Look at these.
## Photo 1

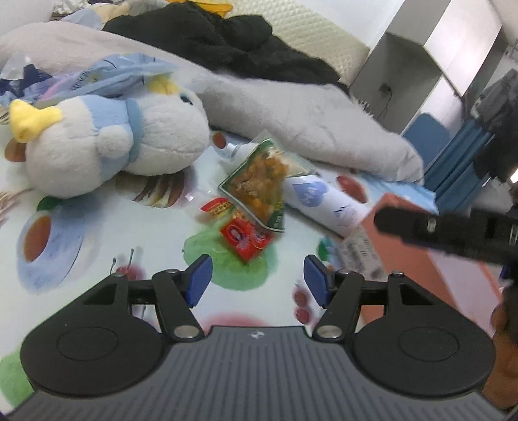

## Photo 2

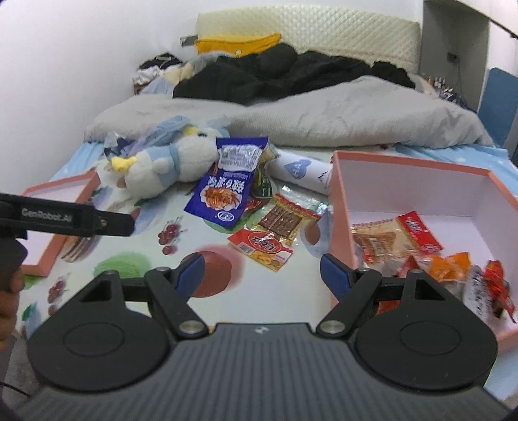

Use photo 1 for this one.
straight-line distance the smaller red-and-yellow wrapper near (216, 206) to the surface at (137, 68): 18.1 centimeters
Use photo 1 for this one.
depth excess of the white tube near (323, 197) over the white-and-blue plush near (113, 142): 15.9 centimeters
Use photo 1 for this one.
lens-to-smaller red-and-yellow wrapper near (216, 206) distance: 27.3 centimeters
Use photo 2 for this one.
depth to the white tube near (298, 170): 44.4 centimeters
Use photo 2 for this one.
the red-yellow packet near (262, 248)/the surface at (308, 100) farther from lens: The surface at (308, 100)
